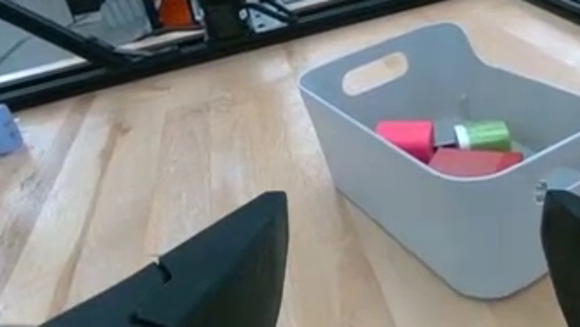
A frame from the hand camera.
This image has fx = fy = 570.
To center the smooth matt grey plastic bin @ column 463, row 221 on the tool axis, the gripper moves 4 cm to the right and 8 cm down.
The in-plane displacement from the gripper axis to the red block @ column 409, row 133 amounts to 2 cm to the right and 9 cm down.
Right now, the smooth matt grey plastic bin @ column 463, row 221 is 16 cm from the gripper tips.
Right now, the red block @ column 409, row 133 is 28 cm from the gripper tips.
